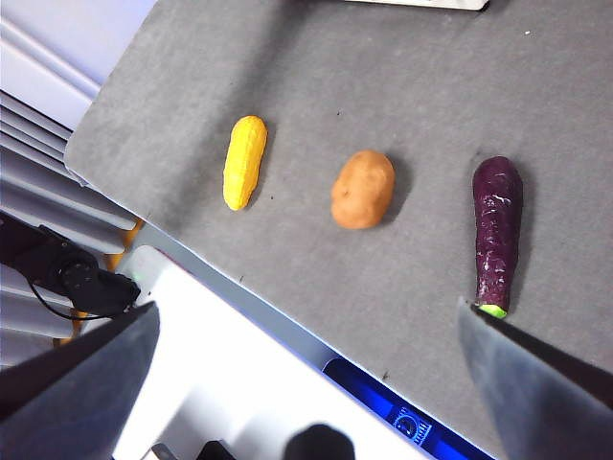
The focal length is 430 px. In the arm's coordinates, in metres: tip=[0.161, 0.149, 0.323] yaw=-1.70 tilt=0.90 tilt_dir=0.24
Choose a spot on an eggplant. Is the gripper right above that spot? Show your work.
Eggplant: at (498, 230)
Where the gripper would land: (456, 396)
Error right in the image ≈ 0.060 m
Error up in the image ≈ 0.134 m
Image right, in the arm's axes = (cos(yaw), sin(yaw)) = (cos(-1.70), sin(-1.70)) = (-0.129, -0.992)
Image up, in the arm's axes = (-sin(yaw), cos(yaw)) = (0.992, -0.129)
Move = error right · image right + error up · image up = 0.060 · (-0.129, -0.992) + 0.134 · (0.992, -0.129) = (0.125, -0.077) m
New position = tip + move = (0.161, 0.149) + (0.125, -0.077) = (0.286, 0.072) m
Length of the move = √(0.125² + (-0.077)²) = 0.147 m
Lined up (within 0.02 m)? 0.147 ≥ 0.02, so no
